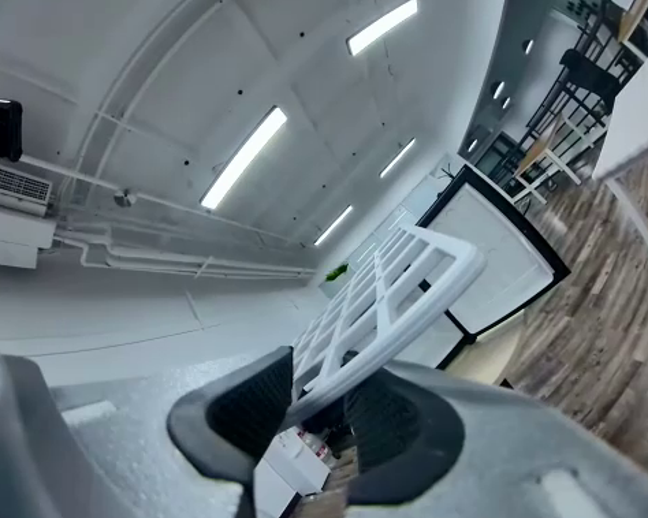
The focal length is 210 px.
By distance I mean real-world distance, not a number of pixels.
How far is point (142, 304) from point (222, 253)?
5.074ft

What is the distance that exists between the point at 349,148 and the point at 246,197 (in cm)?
242.1

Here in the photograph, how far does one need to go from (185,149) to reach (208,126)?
38.8cm

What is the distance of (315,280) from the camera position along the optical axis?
5.660 meters

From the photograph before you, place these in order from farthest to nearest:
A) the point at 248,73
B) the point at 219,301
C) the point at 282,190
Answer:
the point at 282,190 > the point at 219,301 > the point at 248,73

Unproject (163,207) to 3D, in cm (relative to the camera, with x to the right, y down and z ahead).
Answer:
(-207.2, -65.2, 219.9)

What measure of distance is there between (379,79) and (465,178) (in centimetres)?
384.0

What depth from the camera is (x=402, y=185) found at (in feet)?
16.864

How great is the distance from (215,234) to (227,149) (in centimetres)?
139.5

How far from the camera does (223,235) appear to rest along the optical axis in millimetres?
3294

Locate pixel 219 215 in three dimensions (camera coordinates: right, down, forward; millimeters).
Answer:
(-1716, -708, 3106)

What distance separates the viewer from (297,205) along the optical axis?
4.409 meters

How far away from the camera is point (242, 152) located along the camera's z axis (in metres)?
1.675

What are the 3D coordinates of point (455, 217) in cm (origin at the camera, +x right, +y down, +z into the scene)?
(42.0, -12.7, 58.2)

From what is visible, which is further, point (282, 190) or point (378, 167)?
point (378, 167)

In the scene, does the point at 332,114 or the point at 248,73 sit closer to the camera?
the point at 248,73

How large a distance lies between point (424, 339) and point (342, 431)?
2.356 m

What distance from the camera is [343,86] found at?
8.765 ft

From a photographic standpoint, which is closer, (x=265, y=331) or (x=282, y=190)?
(x=265, y=331)

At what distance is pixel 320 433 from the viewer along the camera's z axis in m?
2.022

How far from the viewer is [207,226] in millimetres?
2960

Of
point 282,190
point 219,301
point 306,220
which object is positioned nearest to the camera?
point 219,301

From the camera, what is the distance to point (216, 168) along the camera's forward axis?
2452mm
